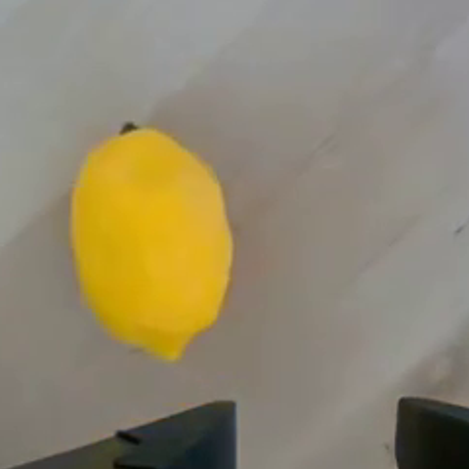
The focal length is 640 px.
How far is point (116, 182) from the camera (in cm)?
17.8
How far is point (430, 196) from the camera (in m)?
0.241
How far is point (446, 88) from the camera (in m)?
0.230
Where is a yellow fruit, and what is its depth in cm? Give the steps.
Position in the image: (151, 229)
Edge pixels: (151, 129), (151, 352)
Apparent span = 352 - 129 = 223 px
True span ≈ 6.6 cm
Distance = focal length · true span / apparent span = 640 · 6.6 / 223 = 18.9 cm
